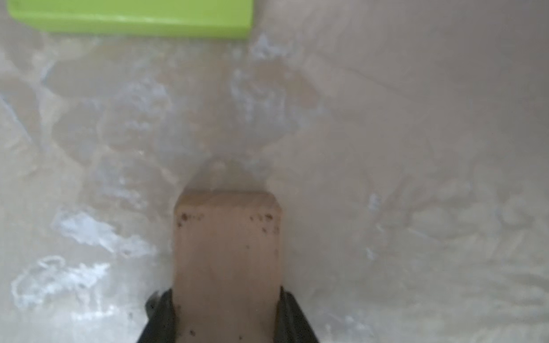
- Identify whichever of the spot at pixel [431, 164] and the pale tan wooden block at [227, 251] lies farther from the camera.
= spot at pixel [431, 164]
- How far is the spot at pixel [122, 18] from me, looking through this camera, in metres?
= 0.067
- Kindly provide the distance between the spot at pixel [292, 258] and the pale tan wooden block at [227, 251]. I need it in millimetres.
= 27
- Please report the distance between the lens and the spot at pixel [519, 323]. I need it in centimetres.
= 11.9
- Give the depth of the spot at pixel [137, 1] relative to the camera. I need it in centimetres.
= 6.6
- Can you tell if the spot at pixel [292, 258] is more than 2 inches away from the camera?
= Yes.
